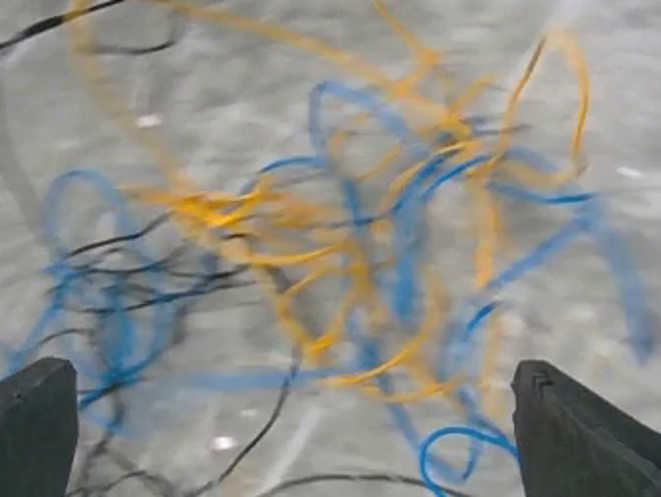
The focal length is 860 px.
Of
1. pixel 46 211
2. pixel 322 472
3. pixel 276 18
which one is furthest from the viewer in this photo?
pixel 46 211

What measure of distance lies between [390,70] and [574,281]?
0.105 meters

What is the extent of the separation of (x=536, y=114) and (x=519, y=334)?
0.074m

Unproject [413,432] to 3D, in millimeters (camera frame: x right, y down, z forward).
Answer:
(28, 61, 286)

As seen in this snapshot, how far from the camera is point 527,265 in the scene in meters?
0.280

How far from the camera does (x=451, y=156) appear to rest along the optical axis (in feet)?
0.986

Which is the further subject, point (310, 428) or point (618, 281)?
point (310, 428)

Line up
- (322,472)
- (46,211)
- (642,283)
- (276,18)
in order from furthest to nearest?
(46,211) > (276,18) > (322,472) > (642,283)

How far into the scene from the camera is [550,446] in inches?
4.85

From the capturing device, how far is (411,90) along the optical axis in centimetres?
31.4

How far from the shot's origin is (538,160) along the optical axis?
0.285 m

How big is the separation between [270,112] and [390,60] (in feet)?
0.173

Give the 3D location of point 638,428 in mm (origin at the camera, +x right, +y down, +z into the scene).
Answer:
(39, 23, 108)

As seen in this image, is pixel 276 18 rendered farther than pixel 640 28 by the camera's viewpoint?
Yes

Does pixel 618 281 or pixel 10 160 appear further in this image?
pixel 10 160

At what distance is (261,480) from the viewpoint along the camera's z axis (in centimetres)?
31.0

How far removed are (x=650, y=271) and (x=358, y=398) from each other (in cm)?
10.5

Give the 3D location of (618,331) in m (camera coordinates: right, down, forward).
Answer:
(0.087, 0.025, 0.262)

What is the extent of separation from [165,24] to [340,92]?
100 millimetres

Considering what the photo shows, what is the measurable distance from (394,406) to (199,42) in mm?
178

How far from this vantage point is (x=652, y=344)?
25.6 centimetres

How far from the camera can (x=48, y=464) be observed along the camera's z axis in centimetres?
13.1

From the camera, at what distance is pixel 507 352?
0.277 m
